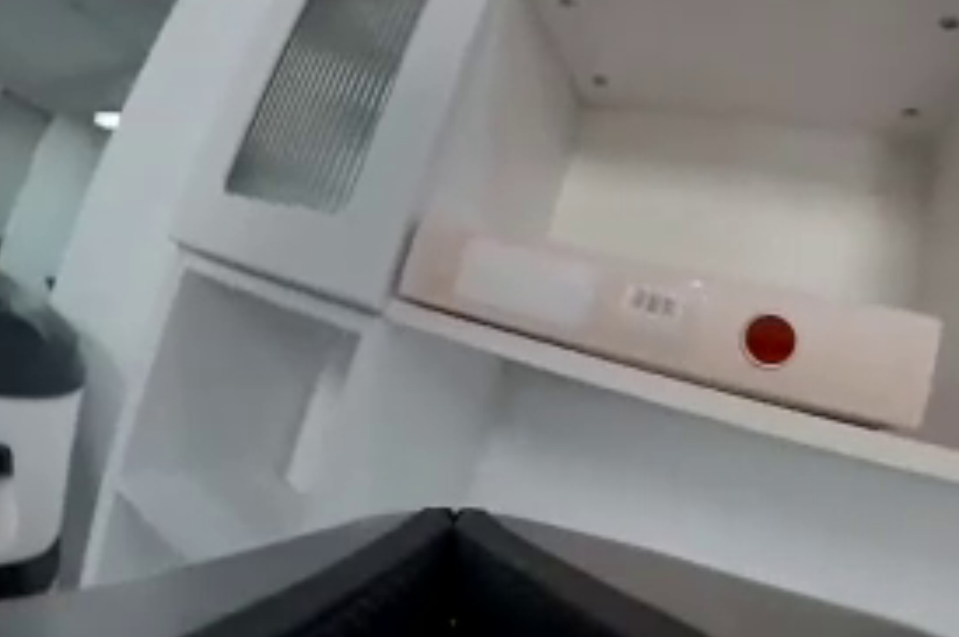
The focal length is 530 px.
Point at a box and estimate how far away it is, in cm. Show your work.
Pixel: (687, 320)
Opposite edges: (658, 373), (678, 270)
Size in the image = √((678 − 658)² + (373 − 270)²) = 105 px
Actual size ≈ 5.5 cm
Depth = focal length × actual size ÷ size in the image = 530 × 5.5 ÷ 105 = 27.8 cm
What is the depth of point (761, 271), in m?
0.47
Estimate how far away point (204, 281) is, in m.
0.52
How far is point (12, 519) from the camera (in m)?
0.68
